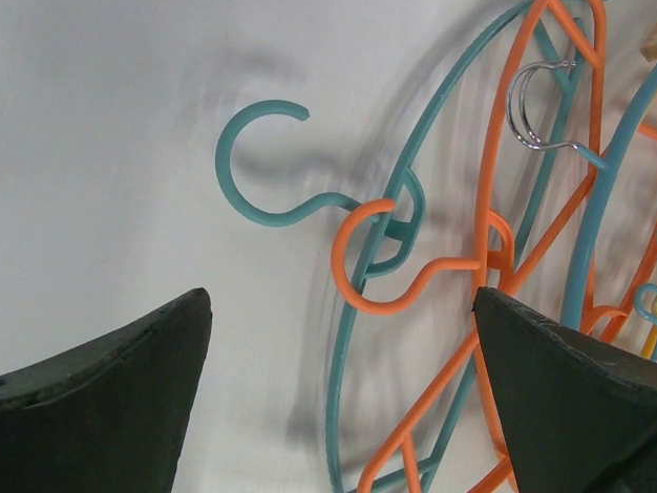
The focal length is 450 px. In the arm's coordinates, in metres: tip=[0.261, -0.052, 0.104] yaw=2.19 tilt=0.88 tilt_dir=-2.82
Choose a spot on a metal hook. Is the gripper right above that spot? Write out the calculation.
Metal hook: at (569, 65)
Spot straight below the gripper: (283, 268)
Error right in the picture ≈ 0.174 m
Error up in the picture ≈ 0.119 m
Picture right, in the arm's axes = (cos(yaw), sin(yaw)) = (cos(2.19), sin(2.19)) = (-0.580, 0.814)
Picture up, in the arm's axes = (-sin(yaw), cos(yaw)) = (-0.814, -0.580)
Move = error right × picture right + error up × picture up = 0.174 × (-0.580, 0.814) + 0.119 × (-0.814, -0.580) = (-0.198, 0.073) m
New position = tip + move = (0.261, -0.052) + (-0.198, 0.073) = (0.063, 0.021) m
Length of the move = √((-0.198)² + 0.073²) = 0.211 m
Lined up (within 0.02 m)? 0.211 ≥ 0.02, so no
